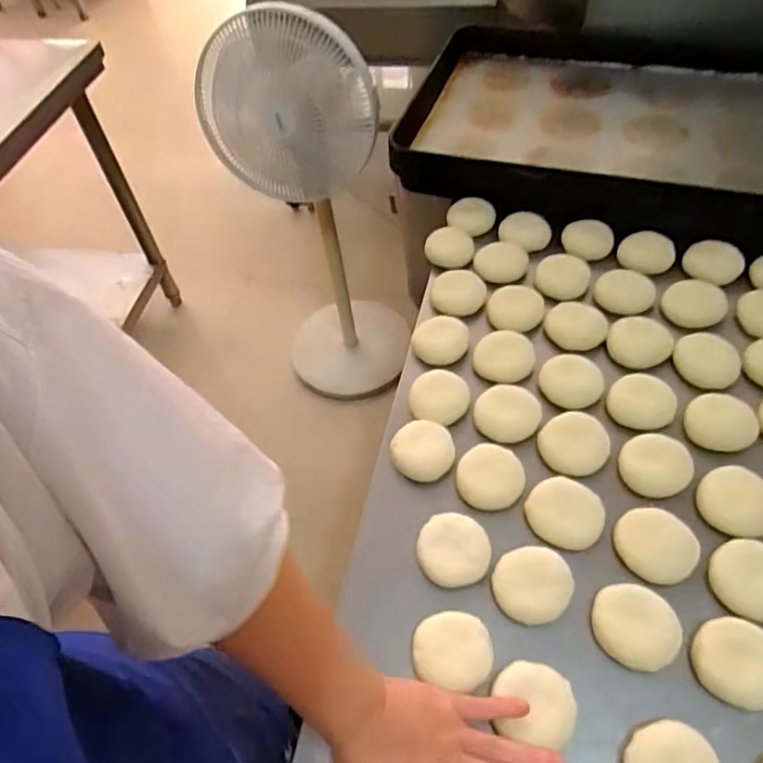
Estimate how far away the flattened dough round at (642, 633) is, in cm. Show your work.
Endpoints: (591, 629), (682, 629)
True span ≈ 7.7 cm
Span in the image = 682 - 591 = 91 px
Focal length ≈ 590 px
Distance = focal length × true span / span in the image = 590 × 7.7 / 91 = 49.9 cm
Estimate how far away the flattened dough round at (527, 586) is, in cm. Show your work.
Endpoints: (490, 586), (574, 586)
True span ≈ 7.5 cm
Span in the image = 574 - 490 = 84 px
Distance = focal length × true span / span in the image = 590 × 7.5 / 84 = 52.7 cm
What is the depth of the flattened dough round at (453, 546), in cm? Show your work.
Endpoints: (452, 512), (452, 589)
True span ≈ 7.2 cm
Span in the image = 589 - 512 = 77 px
Distance = focal length × true span / span in the image = 590 × 7.2 / 77 = 55.2 cm
